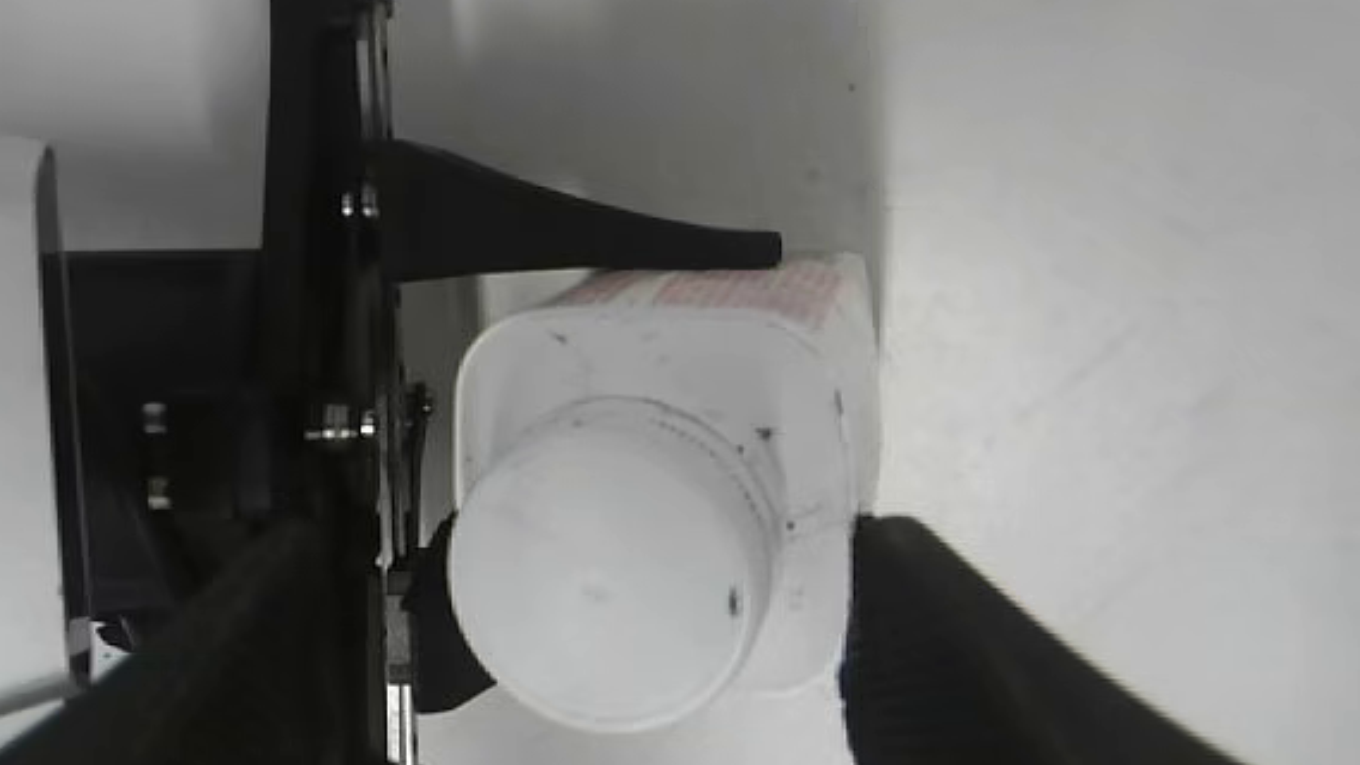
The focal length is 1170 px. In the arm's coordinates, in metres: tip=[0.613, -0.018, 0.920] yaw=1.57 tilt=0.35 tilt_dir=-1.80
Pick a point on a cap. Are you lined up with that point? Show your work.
Cap: at (601, 577)
Where the gripper would land: (627, 544)
Offset right in the picture ≈ -0.003 m
Offset up in the picture ≈ -0.004 m
Picture right, in the arm's axes = (cos(yaw), sin(yaw)) = (cos(1.57), sin(1.57)) = (0.001, 1.000)
Picture up, in the arm's axes = (-sin(yaw), cos(yaw)) = (-1.000, 0.001)
Move = offset right × picture right + offset up × picture up = -0.003 × (0.001, 1.000) + (-0.004) × (-1.000, 0.001) = (0.004, -0.003) m
Goal = tip + move = (0.613, -0.018) + (0.004, -0.003) = (0.617, -0.021) m
Length of the move = √(0.004² + (-0.003)²) = 0.005 m
Lined up (within 0.02 m)? 0.005 < 0.02, so yes
